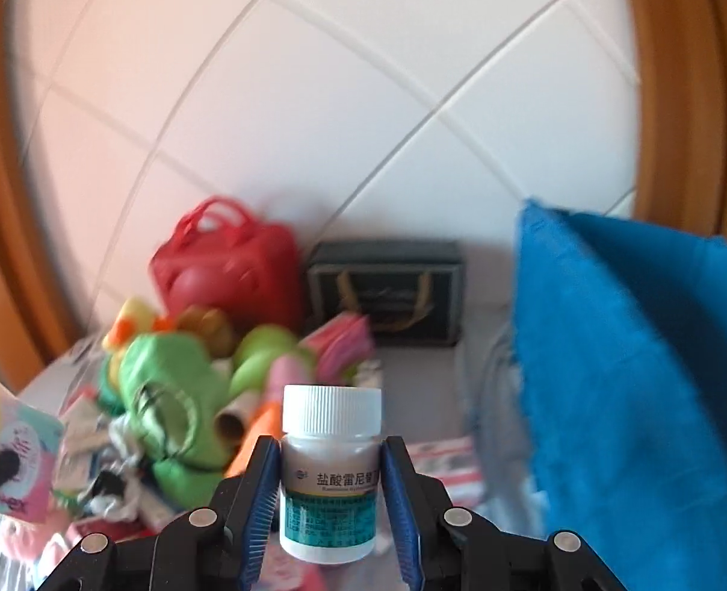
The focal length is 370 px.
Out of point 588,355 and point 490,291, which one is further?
point 490,291

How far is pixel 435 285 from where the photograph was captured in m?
0.708

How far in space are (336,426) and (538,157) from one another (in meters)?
0.839

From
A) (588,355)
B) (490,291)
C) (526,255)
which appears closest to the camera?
(588,355)

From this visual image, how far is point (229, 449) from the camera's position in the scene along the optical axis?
40.9 cm

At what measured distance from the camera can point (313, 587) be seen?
1.018 ft

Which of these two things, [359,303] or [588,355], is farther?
[359,303]

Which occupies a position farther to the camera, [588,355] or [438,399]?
[438,399]

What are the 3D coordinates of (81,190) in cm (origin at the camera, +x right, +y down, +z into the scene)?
(-72.4, -31.3, 74.4)

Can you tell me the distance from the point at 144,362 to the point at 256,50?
663mm

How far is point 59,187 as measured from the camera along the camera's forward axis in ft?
2.393

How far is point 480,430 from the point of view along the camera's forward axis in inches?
21.15

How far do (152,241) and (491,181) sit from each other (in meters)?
0.820

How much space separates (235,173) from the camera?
764 mm

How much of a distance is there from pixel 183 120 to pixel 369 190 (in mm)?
452

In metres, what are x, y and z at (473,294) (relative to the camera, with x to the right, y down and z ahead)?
(0.273, -0.007, 0.893)

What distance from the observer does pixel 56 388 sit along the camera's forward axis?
64.8 centimetres

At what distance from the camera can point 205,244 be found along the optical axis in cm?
67.9

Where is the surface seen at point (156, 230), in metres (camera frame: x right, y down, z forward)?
(-0.504, -0.178, 0.809)

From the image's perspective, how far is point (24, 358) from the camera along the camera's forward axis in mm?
761

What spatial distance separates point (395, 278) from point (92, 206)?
79.5cm

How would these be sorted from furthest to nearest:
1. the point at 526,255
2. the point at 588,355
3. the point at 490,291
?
the point at 490,291, the point at 526,255, the point at 588,355

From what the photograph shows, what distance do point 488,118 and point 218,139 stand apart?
58.5cm
